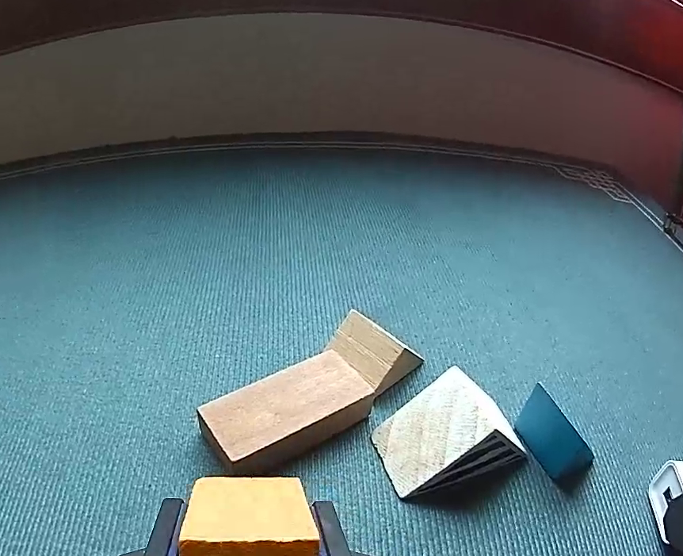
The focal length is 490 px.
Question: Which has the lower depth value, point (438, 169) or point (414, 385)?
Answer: point (414, 385)

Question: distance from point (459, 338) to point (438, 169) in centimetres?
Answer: 21.2 centimeters

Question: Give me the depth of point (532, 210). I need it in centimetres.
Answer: 36.2 centimeters

